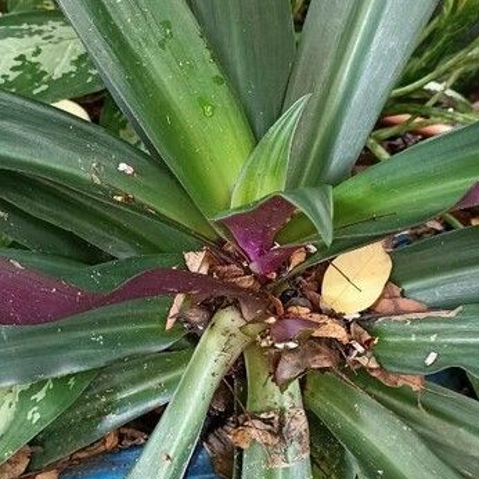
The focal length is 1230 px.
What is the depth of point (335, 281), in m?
0.722
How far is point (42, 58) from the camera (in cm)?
78.8
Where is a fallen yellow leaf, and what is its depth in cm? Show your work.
Pixel: (356, 280)
Edges: (324, 309), (385, 251)
Apparent size = √((385 - 324)² + (309 - 251)²) = 84 px
Physical size ≈ 4.9 cm
Distance = focal length · physical size / apparent size = 1230 · 4.9 / 84 = 71.8 cm
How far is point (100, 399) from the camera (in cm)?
74.8
